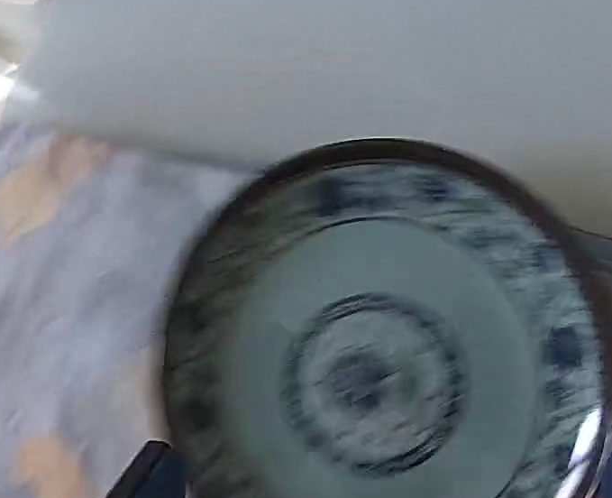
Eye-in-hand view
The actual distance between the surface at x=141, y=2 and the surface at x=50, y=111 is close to 8 cm.
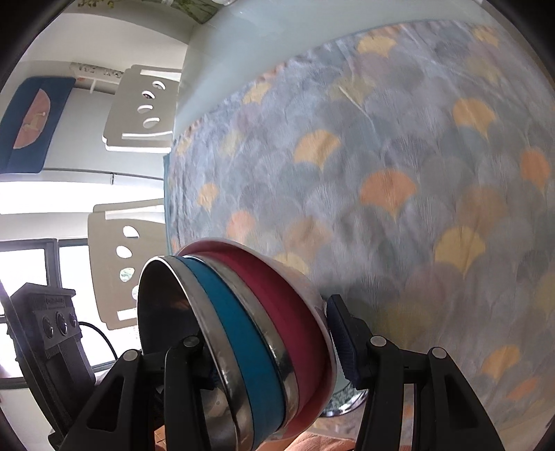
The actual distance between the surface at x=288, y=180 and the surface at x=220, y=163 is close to 13 cm.
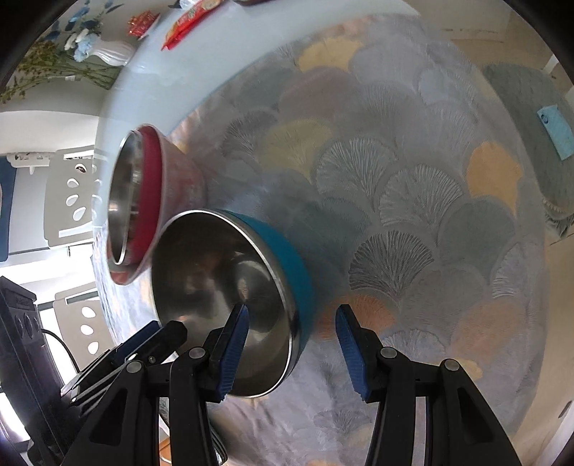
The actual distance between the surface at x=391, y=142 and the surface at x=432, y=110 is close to 4 cm.
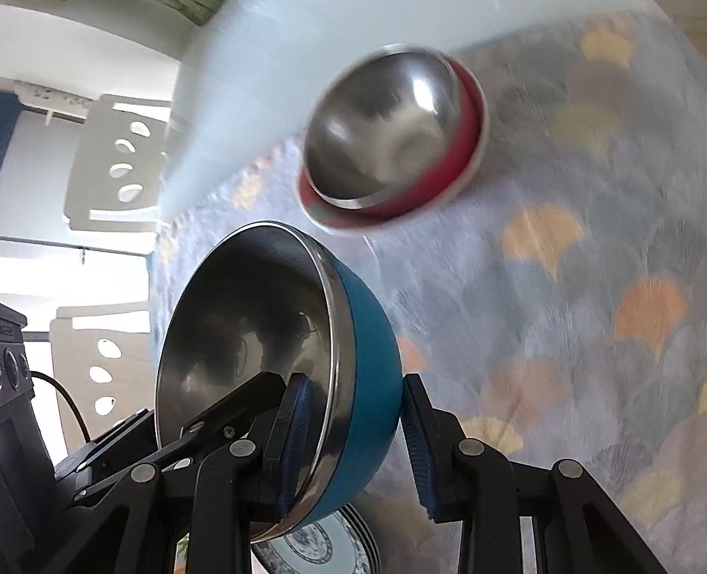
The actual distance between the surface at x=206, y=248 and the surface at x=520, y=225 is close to 35 cm.
